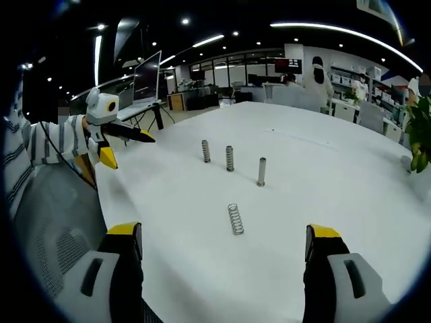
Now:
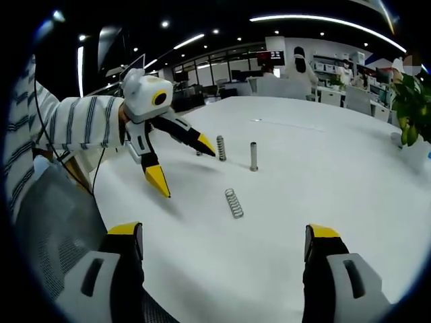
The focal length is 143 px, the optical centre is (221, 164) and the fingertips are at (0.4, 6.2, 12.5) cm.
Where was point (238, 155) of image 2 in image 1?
[247, 166]
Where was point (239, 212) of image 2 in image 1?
[240, 229]
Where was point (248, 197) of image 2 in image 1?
[252, 213]
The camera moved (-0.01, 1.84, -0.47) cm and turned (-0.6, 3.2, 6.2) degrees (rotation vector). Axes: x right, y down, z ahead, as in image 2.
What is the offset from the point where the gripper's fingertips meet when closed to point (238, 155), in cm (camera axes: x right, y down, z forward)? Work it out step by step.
Match in image 1: (247, 166)
Lens distortion: small
With the camera's turn undone = (247, 166) rotated by (0.6, -3.2, -6.2) degrees = (239, 162)
Parallax in y = 162 − 155 = 7 px, too small to triangulate
Depth ≈ 33.7 cm
Right of the camera ≈ 4.2 cm
Down from the camera ≈ -2.2 cm
Offset = (right, down, depth) − fingertips = (4.2, -2.2, 33.7) − (0.4, 6.2, 12.5) = (3.8, -8.4, 21.2) cm
Is that point where the fingertips would close? no
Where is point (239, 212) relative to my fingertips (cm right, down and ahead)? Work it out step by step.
Match in image 1: (240, 229)
Lens distortion: too large to triangulate
Depth ≈ 19.8 cm
Right of the camera ≈ 2.6 cm
Down from the camera ≈ 7.1 cm
Offset = (right, down, depth) − fingertips = (2.6, 7.1, 19.8) − (0.4, 6.2, 12.5) = (2.2, 0.9, 7.3) cm
Is that point where the fingertips would close? no
